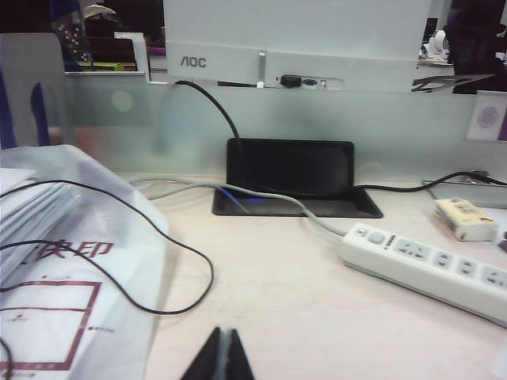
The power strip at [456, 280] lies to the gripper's right.
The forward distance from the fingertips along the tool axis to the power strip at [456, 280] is 21.3 cm.
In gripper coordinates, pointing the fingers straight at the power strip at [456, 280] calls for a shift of 20.5 cm to the right and 17.7 cm down.
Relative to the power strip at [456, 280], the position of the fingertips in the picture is lower.
